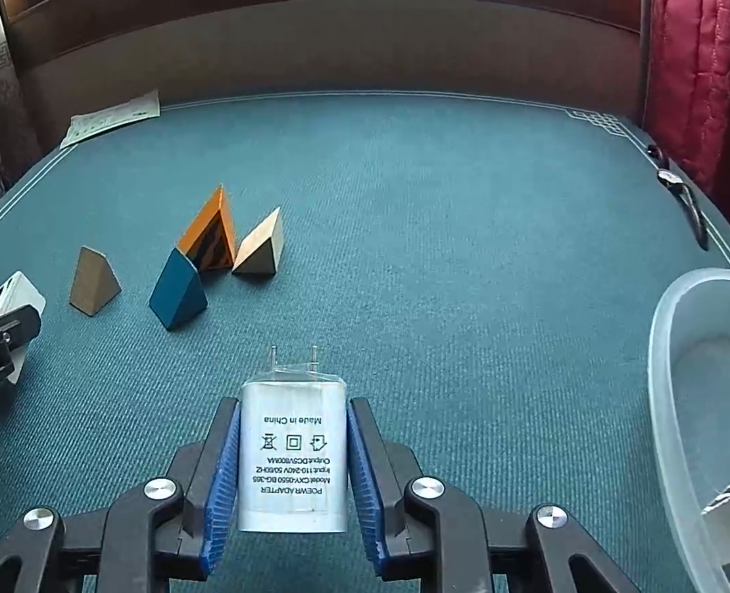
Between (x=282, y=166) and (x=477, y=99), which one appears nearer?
(x=282, y=166)

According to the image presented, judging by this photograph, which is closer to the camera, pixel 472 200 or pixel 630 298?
pixel 630 298

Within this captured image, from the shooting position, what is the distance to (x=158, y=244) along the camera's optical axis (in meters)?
0.261

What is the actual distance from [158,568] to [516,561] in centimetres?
6.9

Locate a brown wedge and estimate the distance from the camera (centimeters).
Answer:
(92, 282), 21.2 centimeters

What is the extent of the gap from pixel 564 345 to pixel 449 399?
0.240ft

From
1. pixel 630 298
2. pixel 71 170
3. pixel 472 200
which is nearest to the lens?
pixel 630 298

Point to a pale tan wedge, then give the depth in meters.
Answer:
(260, 247), 0.225 meters

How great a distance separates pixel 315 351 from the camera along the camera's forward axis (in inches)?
7.80

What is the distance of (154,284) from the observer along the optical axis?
0.233 meters

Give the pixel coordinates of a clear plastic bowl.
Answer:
(701, 339)

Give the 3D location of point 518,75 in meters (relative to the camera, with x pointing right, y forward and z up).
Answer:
(0.224, 0.496, 0.303)

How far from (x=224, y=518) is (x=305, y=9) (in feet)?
1.908

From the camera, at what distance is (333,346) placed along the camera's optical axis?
0.661 ft

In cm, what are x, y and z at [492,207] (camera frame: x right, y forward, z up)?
(9.3, 28.7, 6.3)

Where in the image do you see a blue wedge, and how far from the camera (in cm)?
[178,291], 20.5 cm

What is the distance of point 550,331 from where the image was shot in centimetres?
20.7

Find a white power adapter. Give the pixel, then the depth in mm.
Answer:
[293,454], 101 mm

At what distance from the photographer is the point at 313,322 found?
0.212 m

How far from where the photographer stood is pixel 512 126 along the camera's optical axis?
39.9 cm

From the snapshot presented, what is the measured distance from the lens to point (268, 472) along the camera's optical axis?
0.098 metres

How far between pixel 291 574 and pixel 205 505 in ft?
0.266
